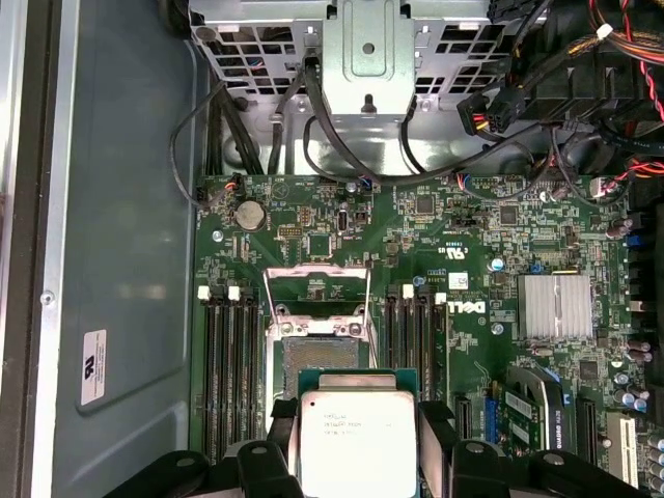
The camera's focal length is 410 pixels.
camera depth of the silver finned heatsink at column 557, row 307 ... 272 mm
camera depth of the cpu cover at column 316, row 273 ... 286 mm
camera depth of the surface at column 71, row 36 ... 148 mm
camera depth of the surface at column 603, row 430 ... 272 mm
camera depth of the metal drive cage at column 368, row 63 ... 213 mm
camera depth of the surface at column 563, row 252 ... 282 mm
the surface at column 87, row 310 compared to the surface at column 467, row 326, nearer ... the surface at column 87, row 310
